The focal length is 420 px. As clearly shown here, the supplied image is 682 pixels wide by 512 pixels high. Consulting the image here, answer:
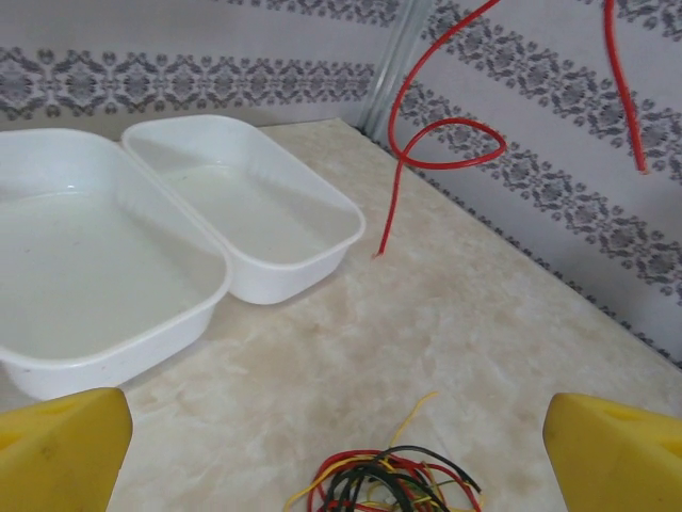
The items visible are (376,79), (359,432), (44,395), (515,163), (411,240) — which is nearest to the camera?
(44,395)

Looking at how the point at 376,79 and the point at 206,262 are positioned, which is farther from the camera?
the point at 376,79

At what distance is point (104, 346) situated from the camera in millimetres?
307

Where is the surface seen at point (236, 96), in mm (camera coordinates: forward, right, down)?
(590, -138, -230)

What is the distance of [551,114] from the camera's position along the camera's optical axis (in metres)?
0.62

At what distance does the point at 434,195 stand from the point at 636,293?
33.1cm

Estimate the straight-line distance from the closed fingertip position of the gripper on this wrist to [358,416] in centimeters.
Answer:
26.0

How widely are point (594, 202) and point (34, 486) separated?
2.339 feet

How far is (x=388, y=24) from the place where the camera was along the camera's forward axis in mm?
710

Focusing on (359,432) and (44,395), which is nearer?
(44,395)

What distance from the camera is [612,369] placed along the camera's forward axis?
1.603 ft

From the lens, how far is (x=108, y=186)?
40.5cm

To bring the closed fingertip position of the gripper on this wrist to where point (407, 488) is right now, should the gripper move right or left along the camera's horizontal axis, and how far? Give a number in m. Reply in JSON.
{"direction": "right", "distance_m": 0.051}

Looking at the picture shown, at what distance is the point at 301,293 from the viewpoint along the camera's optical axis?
1.365 ft

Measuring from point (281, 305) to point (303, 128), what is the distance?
1.321ft

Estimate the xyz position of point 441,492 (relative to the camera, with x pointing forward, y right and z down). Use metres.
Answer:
(0.310, 0.080, 0.174)

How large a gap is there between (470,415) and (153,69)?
504 mm

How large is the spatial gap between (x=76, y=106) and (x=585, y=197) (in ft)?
2.25

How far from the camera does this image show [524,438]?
1.221 ft

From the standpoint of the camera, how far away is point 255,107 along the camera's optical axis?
24.73 inches

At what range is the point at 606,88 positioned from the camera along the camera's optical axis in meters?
0.57

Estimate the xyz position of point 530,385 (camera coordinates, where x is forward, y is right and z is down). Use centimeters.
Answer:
(42.4, 20.0, 12.8)

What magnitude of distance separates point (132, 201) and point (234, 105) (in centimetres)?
26.8

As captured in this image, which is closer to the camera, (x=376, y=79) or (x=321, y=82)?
(x=321, y=82)

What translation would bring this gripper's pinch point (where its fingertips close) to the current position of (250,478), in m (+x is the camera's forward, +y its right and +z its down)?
(0.183, -0.056, 0.111)

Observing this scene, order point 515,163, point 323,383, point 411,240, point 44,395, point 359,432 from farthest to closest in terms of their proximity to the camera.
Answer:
point 515,163 > point 411,240 > point 323,383 > point 359,432 > point 44,395

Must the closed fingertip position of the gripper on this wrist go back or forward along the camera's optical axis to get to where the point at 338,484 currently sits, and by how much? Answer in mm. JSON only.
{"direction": "forward", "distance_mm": 178}
